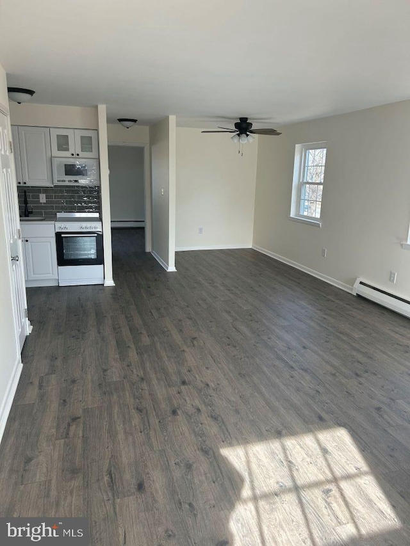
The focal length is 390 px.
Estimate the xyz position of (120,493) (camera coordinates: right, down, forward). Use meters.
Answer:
(-0.44, 1.15, 2.03)

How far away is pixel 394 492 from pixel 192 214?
6437 millimetres

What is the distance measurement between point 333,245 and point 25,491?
5035 mm

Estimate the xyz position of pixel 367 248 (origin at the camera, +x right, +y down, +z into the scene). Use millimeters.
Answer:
(2152, -323, 5188)

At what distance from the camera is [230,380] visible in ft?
10.5

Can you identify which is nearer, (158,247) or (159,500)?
(159,500)

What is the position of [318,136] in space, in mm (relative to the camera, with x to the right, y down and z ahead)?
(1761, -2123, 6062)

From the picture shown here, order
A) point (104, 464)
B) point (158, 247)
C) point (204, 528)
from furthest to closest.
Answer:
point (158, 247) > point (104, 464) > point (204, 528)

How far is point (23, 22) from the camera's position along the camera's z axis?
2.27 m

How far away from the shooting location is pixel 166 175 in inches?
242

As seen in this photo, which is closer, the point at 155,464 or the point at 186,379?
the point at 155,464

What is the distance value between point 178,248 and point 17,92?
4401 mm

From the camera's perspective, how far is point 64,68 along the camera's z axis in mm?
3289

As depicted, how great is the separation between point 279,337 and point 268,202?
168 inches

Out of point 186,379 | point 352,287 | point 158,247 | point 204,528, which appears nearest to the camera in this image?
point 204,528

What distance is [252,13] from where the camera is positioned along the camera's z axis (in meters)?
2.07

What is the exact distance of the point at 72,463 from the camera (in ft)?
7.34

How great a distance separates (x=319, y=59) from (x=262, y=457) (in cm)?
276

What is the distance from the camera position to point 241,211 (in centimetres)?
827

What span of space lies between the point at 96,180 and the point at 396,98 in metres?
4.09

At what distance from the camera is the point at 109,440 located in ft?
7.99

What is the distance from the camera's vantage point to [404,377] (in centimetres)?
328

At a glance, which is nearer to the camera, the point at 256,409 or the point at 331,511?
the point at 331,511
